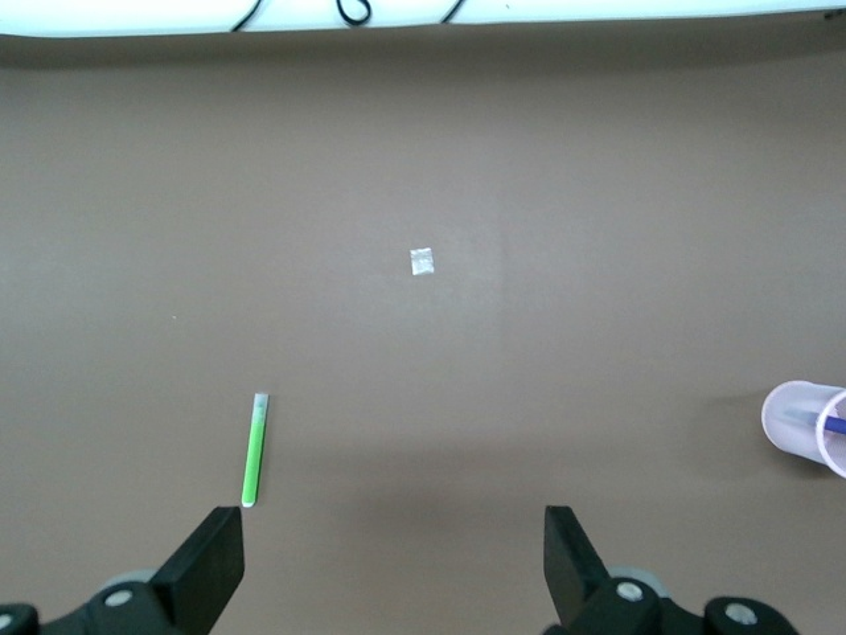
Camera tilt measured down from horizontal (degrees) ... 86°
